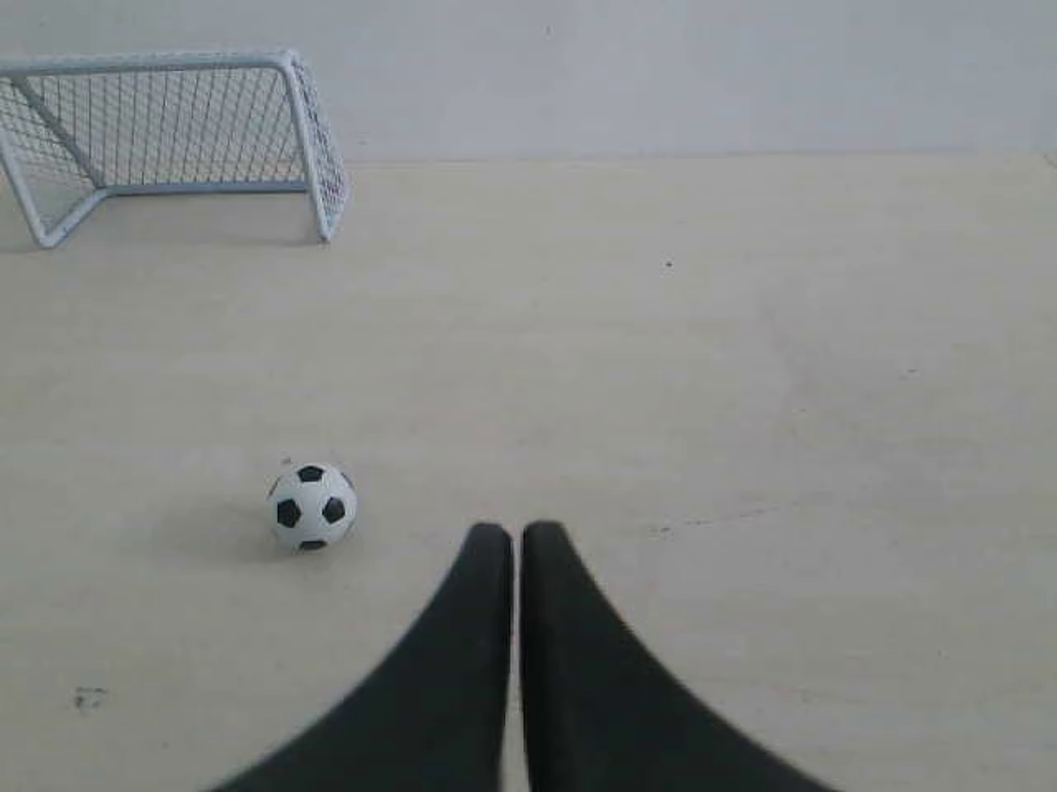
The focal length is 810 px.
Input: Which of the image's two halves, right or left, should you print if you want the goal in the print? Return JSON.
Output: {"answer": "left"}
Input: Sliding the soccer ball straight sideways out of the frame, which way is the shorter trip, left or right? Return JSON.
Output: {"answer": "left"}
